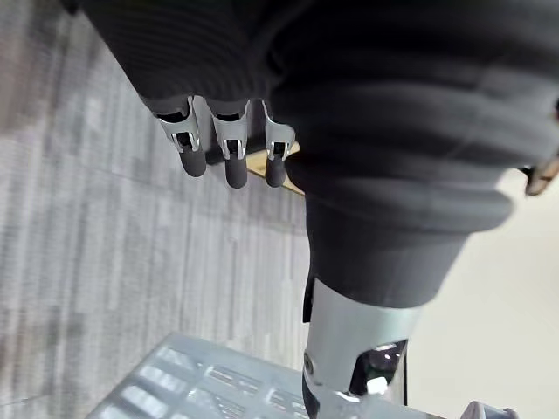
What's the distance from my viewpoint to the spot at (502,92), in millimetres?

50 mm

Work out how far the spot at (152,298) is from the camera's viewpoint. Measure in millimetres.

690 mm

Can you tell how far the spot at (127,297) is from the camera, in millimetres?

632 mm

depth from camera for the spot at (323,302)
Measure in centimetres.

9.4 cm

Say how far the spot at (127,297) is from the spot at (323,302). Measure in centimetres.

68.1 cm

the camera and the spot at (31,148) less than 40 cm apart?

nope

